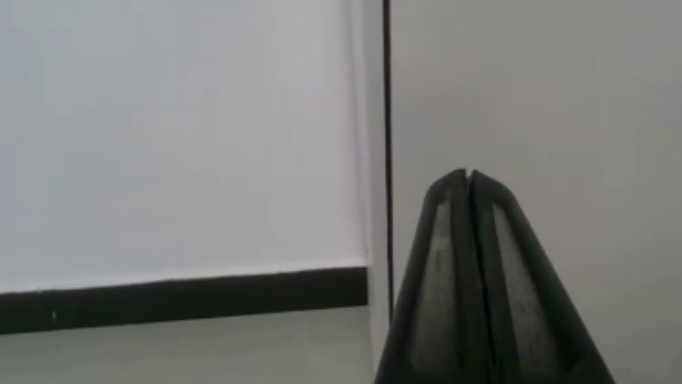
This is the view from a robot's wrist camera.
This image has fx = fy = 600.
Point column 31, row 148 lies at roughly 73.4 centimetres from the camera.
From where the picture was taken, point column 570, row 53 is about 31.1 centimetres away.
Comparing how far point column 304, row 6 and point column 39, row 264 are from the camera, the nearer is point column 304, row 6.
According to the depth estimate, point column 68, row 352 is 88.3 centimetres from the camera.
